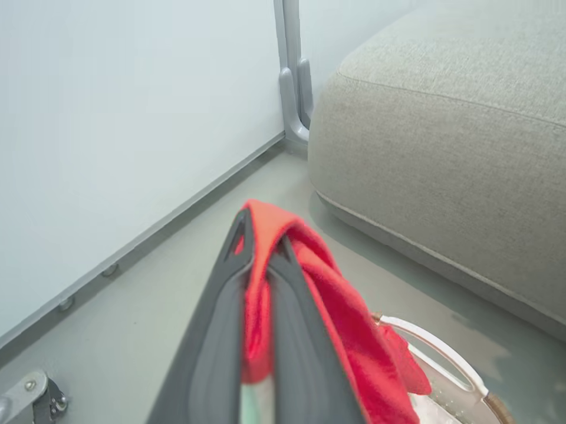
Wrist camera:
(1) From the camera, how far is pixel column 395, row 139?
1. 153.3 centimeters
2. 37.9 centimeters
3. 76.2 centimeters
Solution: 2
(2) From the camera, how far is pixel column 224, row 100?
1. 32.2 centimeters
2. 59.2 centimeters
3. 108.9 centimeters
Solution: 2
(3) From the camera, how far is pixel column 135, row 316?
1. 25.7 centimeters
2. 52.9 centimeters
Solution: 2
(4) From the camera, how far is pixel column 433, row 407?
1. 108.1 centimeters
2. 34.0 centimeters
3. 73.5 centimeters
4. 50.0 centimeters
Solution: 2
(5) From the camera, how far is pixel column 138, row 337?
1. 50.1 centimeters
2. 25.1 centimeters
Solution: 1
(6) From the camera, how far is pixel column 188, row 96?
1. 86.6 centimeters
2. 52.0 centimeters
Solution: 2
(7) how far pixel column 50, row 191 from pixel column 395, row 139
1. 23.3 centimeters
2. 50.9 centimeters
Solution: 2
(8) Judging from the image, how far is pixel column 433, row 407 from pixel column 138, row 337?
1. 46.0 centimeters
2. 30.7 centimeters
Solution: 1
